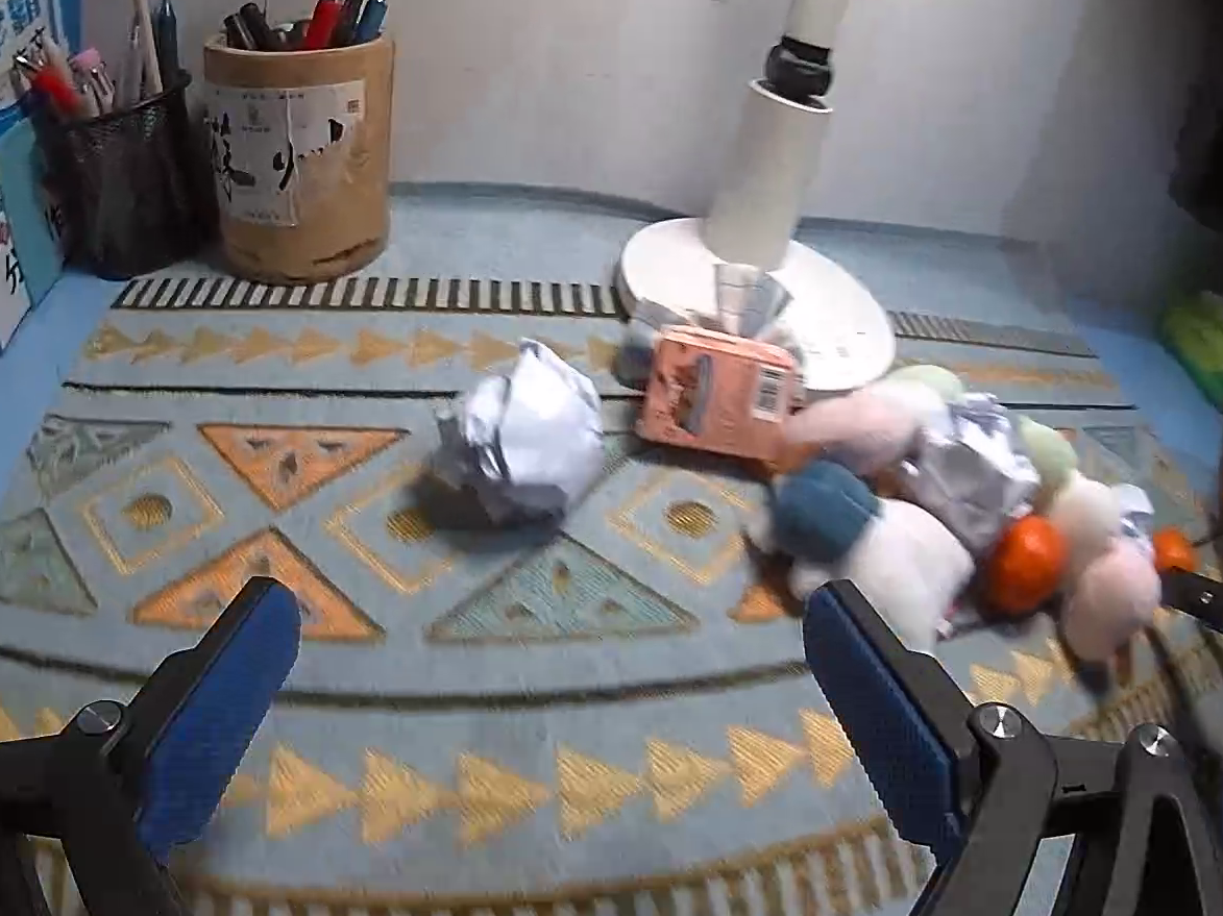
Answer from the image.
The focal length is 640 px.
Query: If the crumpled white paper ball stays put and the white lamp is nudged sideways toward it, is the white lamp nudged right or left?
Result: Left.
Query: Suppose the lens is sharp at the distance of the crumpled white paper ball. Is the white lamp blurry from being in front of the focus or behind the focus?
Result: Behind the focus.
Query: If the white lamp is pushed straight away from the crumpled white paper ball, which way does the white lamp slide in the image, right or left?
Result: Right.
